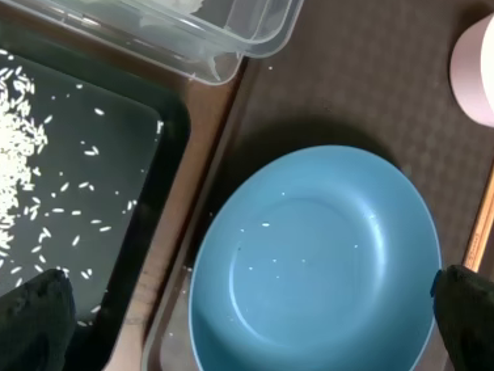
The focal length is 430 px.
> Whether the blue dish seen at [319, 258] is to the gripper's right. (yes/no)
Yes
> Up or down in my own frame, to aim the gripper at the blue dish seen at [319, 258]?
Down
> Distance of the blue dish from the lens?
Approx. 33.9 centimeters
